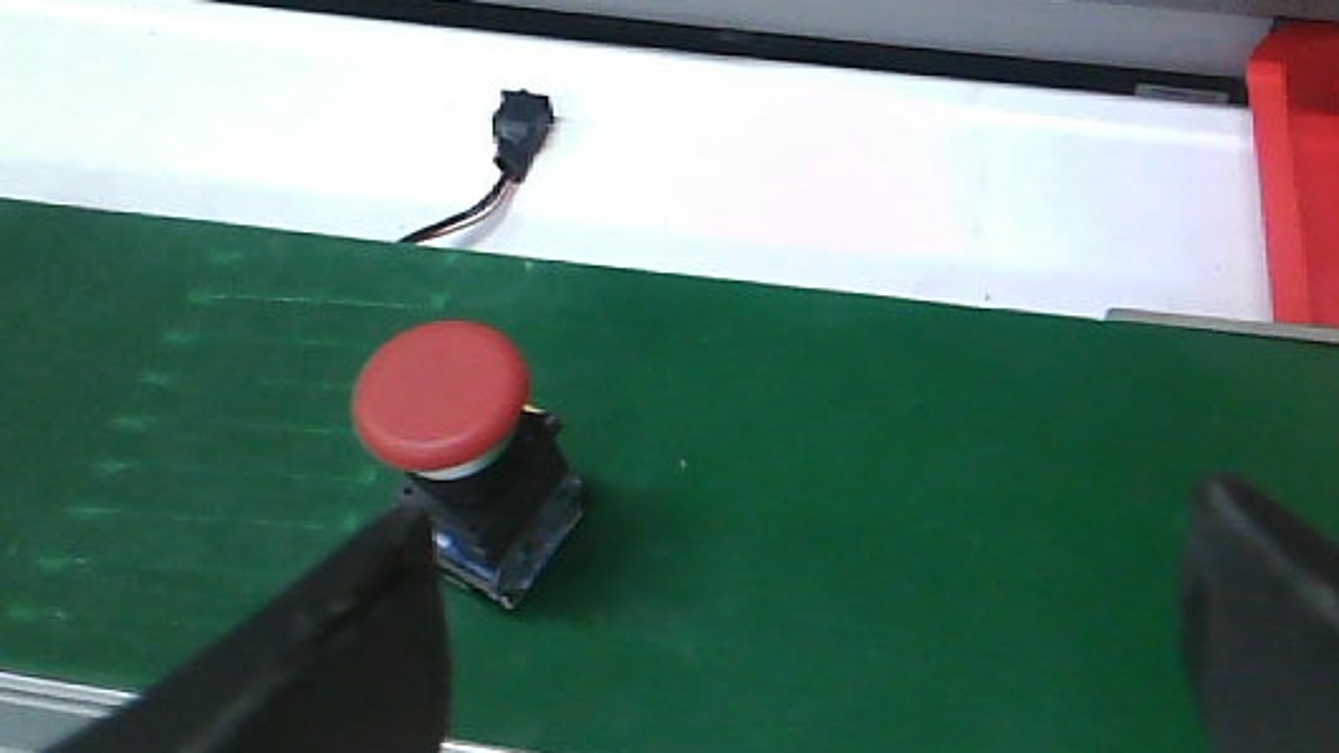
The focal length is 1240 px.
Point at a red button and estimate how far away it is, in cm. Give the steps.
Position in the image: (440, 392)
Endpoints: (360, 436), (518, 357)
Size in pixels = √((518 − 360)² + (436 − 357)²) = 177 px
Actual size ≈ 3.5 cm
Distance from the camera = focal length × actual size ÷ size in pixels = 1240 × 3.5 ÷ 177 = 24.5 cm
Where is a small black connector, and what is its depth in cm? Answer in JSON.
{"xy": [524, 114], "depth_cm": 50.8}
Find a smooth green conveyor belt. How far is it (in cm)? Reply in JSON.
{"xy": [867, 569], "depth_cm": 32.3}
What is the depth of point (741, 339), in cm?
36.8
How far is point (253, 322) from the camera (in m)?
0.38
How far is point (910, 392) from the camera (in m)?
0.36
